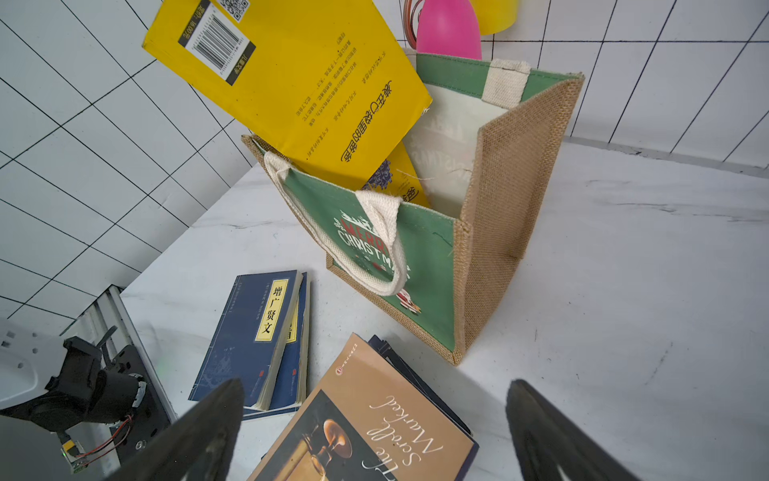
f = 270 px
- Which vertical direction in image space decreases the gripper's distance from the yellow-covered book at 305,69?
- up
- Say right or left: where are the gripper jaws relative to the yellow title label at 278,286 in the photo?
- right
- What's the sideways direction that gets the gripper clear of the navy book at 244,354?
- right
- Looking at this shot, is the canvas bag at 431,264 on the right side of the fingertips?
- yep
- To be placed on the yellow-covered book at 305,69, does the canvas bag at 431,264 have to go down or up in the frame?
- up
